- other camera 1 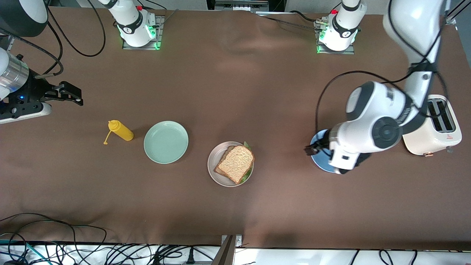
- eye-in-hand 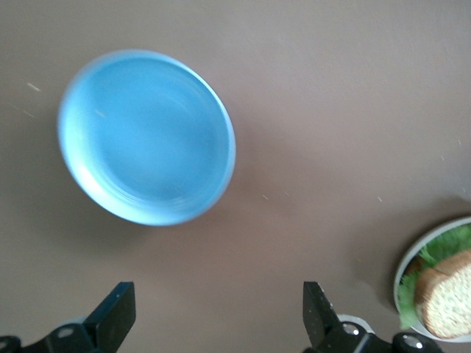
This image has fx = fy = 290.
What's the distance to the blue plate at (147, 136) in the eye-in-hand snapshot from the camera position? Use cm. 34.3
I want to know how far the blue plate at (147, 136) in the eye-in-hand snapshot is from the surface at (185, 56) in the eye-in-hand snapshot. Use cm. 10.3
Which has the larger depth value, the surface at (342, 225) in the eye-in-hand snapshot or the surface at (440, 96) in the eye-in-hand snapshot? surface at (342, 225) in the eye-in-hand snapshot
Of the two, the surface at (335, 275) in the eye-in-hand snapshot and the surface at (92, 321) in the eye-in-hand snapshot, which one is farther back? surface at (335, 275) in the eye-in-hand snapshot
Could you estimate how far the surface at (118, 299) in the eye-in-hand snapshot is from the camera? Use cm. 13.0
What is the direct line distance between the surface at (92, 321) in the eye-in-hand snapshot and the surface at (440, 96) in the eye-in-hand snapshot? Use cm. 39.0
